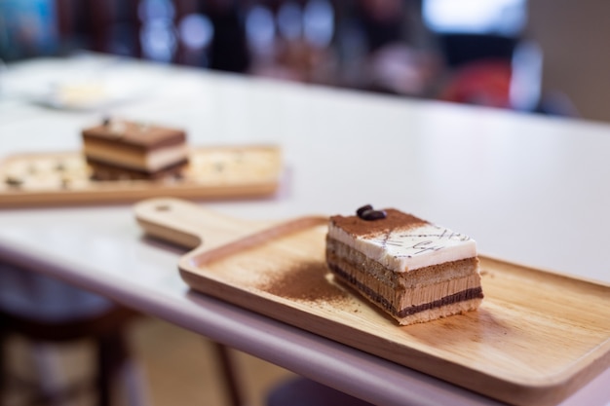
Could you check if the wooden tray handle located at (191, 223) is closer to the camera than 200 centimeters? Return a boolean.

True

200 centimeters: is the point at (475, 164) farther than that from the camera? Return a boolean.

False

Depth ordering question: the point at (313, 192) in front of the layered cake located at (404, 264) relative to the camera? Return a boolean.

False

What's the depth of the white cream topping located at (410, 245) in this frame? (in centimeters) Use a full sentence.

The camera is separated from the white cream topping located at (410, 245) by 75 centimeters.

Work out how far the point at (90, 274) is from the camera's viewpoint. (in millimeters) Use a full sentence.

In camera coordinates, the point at (90, 274) has a depth of 856 millimeters.

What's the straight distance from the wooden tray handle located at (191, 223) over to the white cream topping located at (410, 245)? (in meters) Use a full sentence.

The straight-line distance between the wooden tray handle located at (191, 223) and the white cream topping located at (410, 245) is 0.22 meters.

